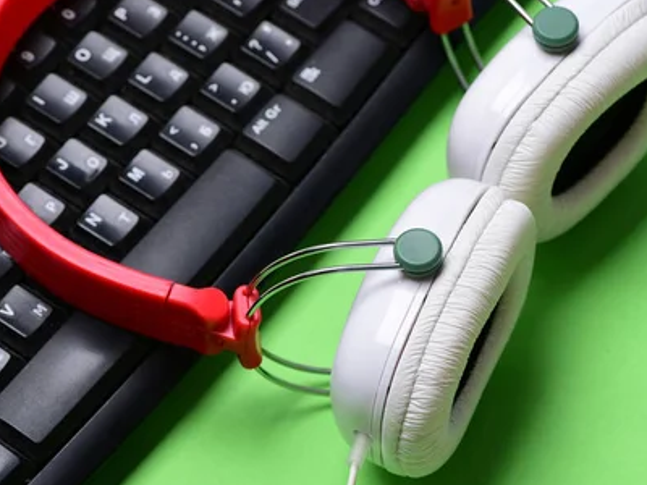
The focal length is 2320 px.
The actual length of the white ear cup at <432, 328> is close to 8 centimetres.
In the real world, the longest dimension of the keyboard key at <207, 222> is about 10 centimetres.
